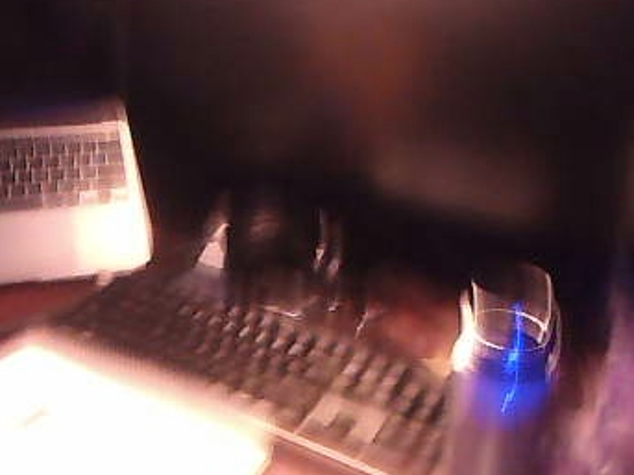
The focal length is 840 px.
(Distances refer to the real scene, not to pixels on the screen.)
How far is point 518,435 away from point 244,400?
286 millimetres

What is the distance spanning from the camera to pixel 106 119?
3.659 ft

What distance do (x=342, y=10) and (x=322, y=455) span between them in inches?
18.79

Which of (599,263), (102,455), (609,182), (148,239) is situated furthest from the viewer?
(148,239)

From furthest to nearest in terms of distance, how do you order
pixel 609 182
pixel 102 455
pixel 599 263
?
pixel 599 263 → pixel 609 182 → pixel 102 455

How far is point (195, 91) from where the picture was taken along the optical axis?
1.068 m

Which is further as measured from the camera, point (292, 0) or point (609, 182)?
point (292, 0)

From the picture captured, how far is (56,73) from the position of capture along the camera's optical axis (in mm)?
1088

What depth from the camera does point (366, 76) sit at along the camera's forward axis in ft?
3.064

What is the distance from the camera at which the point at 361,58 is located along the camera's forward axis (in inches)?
36.50

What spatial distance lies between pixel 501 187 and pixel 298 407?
0.321 meters

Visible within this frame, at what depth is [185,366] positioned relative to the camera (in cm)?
81.9

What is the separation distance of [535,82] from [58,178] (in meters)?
0.597

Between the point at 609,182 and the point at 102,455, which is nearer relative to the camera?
the point at 102,455

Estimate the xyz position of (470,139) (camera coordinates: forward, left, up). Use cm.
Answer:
(89.3, -16.4, 10.5)

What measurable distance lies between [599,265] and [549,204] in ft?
0.310

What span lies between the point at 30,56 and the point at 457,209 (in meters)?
0.580

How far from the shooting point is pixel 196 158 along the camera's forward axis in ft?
3.620

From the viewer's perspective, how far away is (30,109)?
1093 millimetres

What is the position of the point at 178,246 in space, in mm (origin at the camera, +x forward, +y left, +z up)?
(1066, 176, -11)

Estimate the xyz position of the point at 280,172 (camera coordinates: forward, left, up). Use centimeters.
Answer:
(105.0, 4.7, 8.1)

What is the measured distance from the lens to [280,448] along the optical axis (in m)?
0.745

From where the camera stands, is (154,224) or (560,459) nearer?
(560,459)
